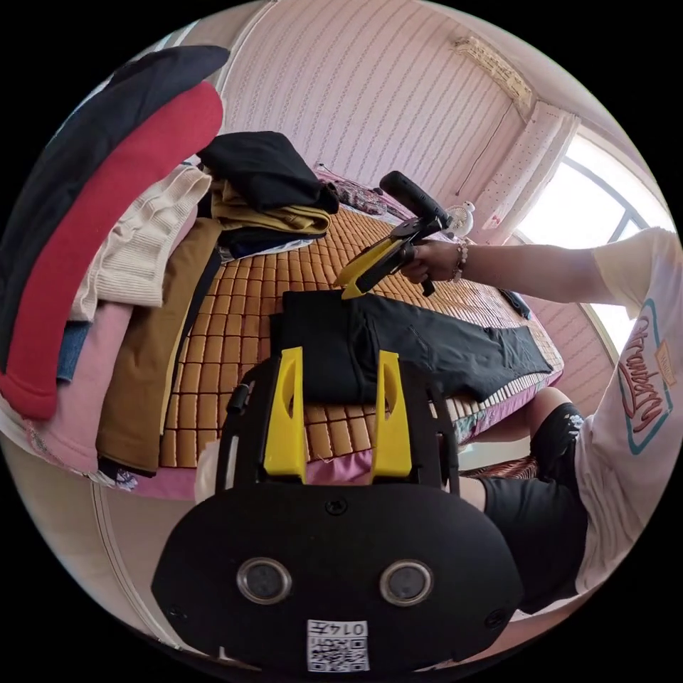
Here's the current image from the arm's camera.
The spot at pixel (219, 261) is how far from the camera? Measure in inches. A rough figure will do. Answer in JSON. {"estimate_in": 11}
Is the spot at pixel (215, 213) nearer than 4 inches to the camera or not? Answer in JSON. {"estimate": false}
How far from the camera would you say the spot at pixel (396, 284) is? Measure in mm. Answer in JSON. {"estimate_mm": 440}
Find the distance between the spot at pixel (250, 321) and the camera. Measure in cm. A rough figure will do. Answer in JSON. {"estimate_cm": 26}
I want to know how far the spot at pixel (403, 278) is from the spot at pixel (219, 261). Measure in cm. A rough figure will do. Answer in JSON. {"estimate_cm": 41}
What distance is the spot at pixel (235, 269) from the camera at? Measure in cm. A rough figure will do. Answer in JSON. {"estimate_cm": 31}
